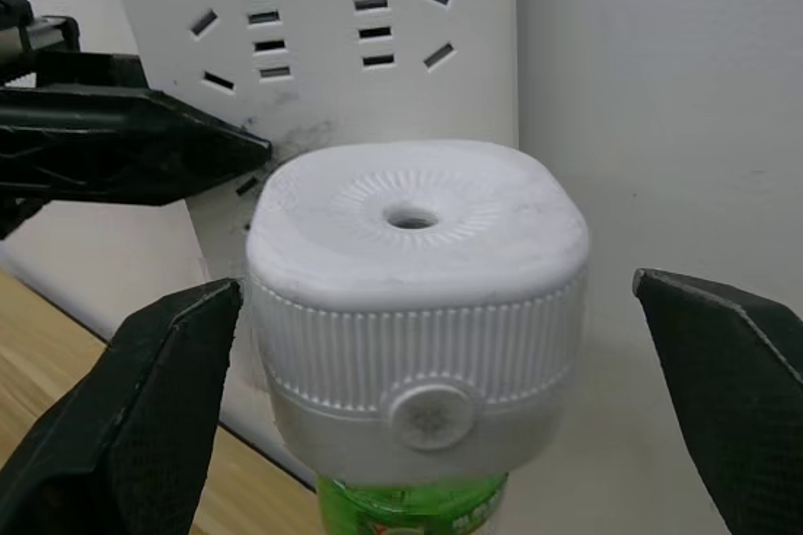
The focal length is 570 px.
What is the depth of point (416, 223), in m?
0.106
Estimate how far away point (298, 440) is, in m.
0.097
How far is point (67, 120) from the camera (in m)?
0.131
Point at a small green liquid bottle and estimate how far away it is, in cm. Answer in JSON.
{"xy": [402, 534], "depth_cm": 12.1}
